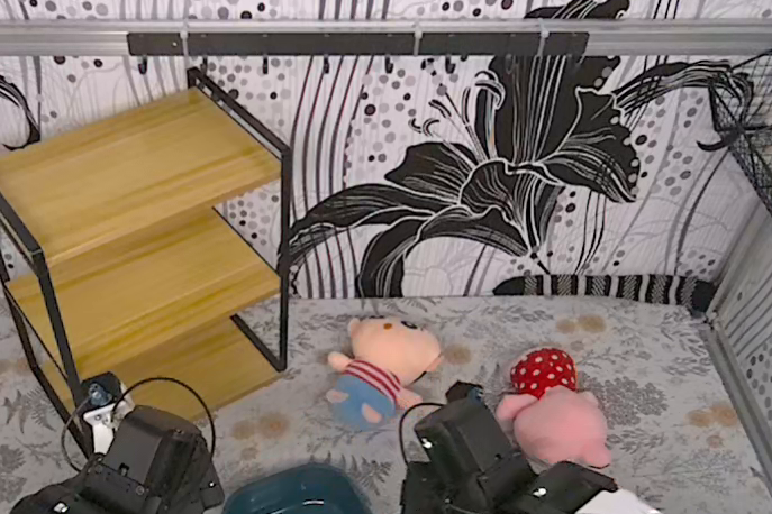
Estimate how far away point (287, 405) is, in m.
1.120
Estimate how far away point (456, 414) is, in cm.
67.8
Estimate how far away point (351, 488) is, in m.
0.952
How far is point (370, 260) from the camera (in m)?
1.225
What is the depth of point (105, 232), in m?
0.830
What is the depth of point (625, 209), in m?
1.159
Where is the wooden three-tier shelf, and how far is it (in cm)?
(147, 241), 108.4 cm
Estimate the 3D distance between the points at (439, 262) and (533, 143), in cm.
22.1
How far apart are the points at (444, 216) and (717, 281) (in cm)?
43.5
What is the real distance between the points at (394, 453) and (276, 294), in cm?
25.7
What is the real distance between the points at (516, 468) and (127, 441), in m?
0.315
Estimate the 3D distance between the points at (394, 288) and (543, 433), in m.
0.360
